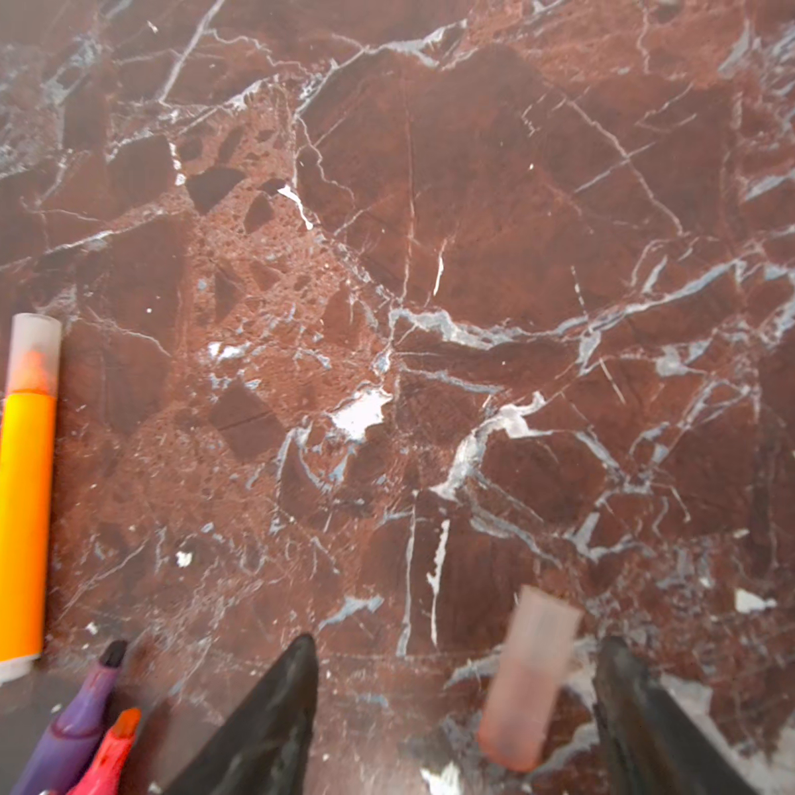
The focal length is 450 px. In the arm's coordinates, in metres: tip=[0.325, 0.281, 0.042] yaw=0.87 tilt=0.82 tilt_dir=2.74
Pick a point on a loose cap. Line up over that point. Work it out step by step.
Loose cap: pixel (526, 681)
Going straight down, the gripper lands at: (480, 632)
Error right in the picture ~ 0.013 m
Error up in the picture ~ -0.010 m
Picture right, in the arm's axes = (cos(yaw), sin(yaw)) = (cos(0.87), sin(0.87)) = (0.645, 0.764)
Picture up, in the arm's axes = (-sin(yaw), cos(yaw)) = (-0.764, 0.645)
Move = error right * picture right + error up * picture up = 0.013 * (0.645, 0.764) + (-0.010) * (-0.764, 0.645) = (0.016, 0.003) m
Target = tip + move = (0.325, 0.281) + (0.016, 0.003) = (0.341, 0.284) m
Length of the move = sqrt(0.016**2 + 0.003**2) = 0.016 m
Lined up to begin with (within 0.02 m)? 0.016 < 0.02, so yes
